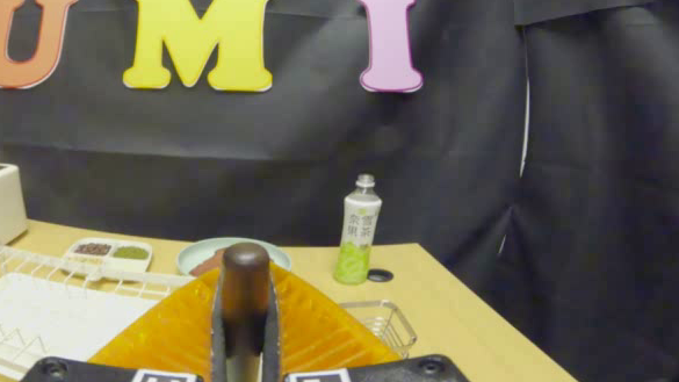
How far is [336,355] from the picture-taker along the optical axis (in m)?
0.08

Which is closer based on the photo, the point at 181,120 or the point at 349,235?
the point at 349,235

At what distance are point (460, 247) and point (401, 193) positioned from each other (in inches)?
10.73

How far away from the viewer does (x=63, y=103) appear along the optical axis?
2.151ft

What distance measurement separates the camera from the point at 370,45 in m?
0.83

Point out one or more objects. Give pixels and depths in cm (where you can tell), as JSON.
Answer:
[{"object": "green-labelled bottle", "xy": [358, 231], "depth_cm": 61.2}, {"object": "white wire dish rack", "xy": [14, 310]}, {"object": "small wire basket", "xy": [389, 323]}, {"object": "spoon", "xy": [246, 275]}, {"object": "pale green plate", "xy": [195, 257], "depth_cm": 64.7}, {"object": "orange ribbed plate", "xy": [167, 336], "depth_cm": 8.3}]

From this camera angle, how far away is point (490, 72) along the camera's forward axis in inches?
36.47

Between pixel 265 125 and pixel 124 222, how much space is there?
0.42 metres

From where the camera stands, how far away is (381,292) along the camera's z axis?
61.0 cm

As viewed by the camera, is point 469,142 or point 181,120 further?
point 469,142

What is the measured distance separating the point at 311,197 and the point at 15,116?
758 millimetres

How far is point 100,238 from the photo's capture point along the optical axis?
634 mm

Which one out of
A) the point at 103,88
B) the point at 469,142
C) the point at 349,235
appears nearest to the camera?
the point at 349,235

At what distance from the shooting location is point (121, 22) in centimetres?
65.3

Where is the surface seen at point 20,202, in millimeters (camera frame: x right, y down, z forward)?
(-597, 60, 527)

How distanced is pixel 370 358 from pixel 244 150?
78.0 cm

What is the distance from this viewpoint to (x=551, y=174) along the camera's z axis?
0.88 meters

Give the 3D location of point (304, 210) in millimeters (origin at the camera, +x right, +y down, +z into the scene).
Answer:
(-81, 54, 887)
